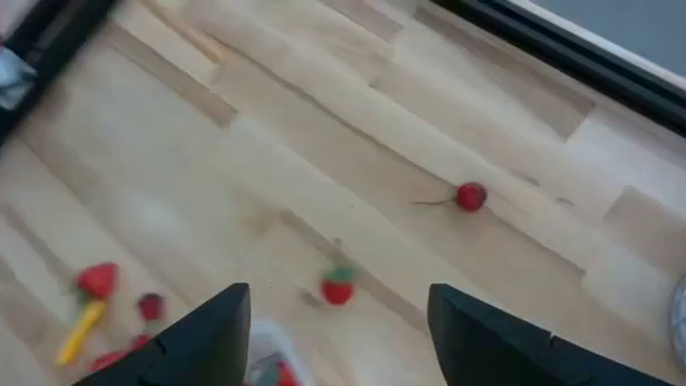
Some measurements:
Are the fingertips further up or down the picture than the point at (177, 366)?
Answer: The fingertips are further up in the picture.
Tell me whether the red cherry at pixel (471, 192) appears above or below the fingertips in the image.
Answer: In the image, the red cherry at pixel (471, 192) is above the fingertips.
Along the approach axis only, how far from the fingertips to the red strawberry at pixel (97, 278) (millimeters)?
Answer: Close to 239 mm.
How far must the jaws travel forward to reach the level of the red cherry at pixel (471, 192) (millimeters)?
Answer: Close to 218 mm.
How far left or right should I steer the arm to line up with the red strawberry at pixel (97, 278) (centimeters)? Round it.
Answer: Just about 20 cm to the left.
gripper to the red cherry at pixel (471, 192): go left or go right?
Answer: Right, judging by the image.
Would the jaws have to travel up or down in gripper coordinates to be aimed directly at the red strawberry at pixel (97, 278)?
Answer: It's down in the gripper's frame.
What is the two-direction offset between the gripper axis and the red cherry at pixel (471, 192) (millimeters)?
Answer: It's 114 mm to the right and 31 mm down in the gripper's frame.
